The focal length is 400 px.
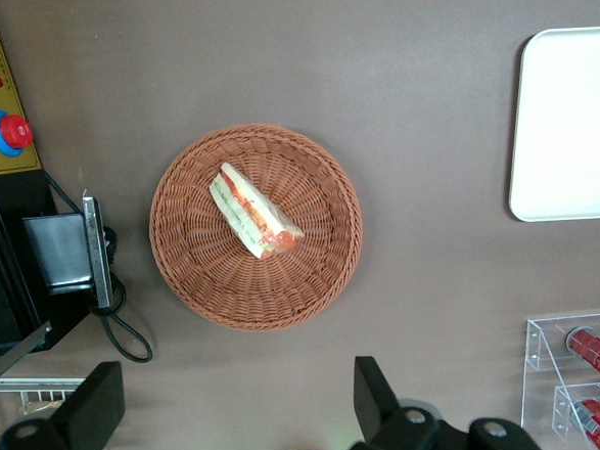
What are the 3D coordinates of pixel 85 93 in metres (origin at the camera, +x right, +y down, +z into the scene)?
(-0.299, -0.183, 0.547)

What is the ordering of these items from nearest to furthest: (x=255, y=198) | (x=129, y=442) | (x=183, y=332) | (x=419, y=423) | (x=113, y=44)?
(x=419, y=423) < (x=255, y=198) < (x=113, y=44) < (x=183, y=332) < (x=129, y=442)

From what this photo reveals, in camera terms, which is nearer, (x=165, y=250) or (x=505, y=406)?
(x=165, y=250)

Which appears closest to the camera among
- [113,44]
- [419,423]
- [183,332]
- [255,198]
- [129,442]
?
[419,423]

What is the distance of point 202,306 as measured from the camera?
56.9cm

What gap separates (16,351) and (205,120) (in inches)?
14.37

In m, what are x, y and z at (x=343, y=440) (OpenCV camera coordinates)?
(0.078, 0.380, 0.690)

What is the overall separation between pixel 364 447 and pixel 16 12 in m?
0.67

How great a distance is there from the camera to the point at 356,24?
0.54 m

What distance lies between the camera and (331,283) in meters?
0.57

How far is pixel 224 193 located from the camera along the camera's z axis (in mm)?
528

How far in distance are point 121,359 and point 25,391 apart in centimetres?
16.2

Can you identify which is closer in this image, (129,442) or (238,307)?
(238,307)

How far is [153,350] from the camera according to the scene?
25.25 inches

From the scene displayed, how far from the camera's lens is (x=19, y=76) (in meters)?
0.54

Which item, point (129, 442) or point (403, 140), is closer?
point (403, 140)

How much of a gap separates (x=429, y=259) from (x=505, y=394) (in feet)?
0.94

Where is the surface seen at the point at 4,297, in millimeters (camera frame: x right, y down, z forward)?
(-350, 85, 459)

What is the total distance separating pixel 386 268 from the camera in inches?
24.38

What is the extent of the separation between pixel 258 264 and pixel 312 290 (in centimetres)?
9.1

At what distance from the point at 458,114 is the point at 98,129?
512 millimetres

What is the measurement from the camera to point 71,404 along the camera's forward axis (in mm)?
111

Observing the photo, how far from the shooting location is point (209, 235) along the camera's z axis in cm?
58.6
